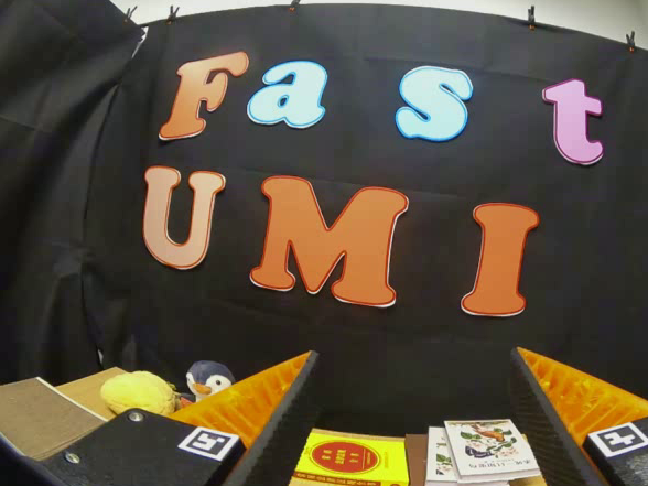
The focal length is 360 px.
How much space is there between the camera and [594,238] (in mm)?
694

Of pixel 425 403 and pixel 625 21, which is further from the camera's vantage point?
pixel 625 21

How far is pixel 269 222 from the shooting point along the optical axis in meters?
0.917

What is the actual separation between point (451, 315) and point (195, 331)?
70.5cm

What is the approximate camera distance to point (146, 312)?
3.512 ft

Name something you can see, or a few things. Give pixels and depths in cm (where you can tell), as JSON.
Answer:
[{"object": "yellow soft toy", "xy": [138, 392]}, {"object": "little penguin toy", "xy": [208, 377], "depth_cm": 65.3}, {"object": "yellow book", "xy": [351, 462], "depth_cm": 57.0}, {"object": "brown board", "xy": [30, 416]}]

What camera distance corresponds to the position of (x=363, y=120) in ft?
2.870

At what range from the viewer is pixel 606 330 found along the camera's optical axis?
26.16 inches

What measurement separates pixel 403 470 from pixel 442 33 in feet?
4.128

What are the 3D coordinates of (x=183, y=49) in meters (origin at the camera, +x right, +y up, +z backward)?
(-0.599, 0.805, -1.133)

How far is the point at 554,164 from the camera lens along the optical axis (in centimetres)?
73.7

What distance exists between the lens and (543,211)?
73.7cm

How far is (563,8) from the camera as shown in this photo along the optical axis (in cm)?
112.6

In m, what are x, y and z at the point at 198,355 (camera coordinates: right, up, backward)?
(-0.385, -0.379, -0.985)

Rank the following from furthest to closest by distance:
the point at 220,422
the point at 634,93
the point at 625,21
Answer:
the point at 625,21 > the point at 634,93 > the point at 220,422

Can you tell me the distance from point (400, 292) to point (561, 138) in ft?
2.004

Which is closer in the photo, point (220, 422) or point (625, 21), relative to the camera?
point (220, 422)

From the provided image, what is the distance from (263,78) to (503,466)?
123.5cm
